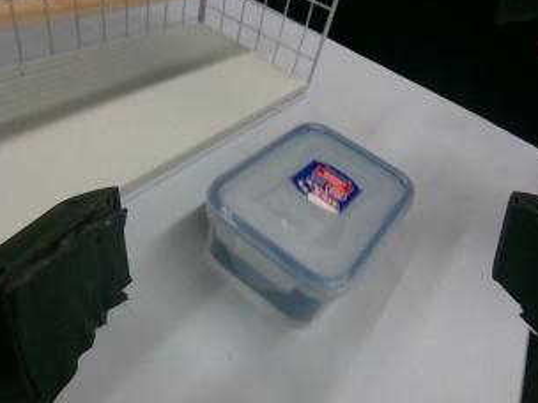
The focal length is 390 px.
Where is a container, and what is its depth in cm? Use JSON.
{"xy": [310, 212], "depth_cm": 21.0}
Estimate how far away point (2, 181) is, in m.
0.219
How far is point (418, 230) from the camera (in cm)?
30.1
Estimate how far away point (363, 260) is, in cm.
19.7
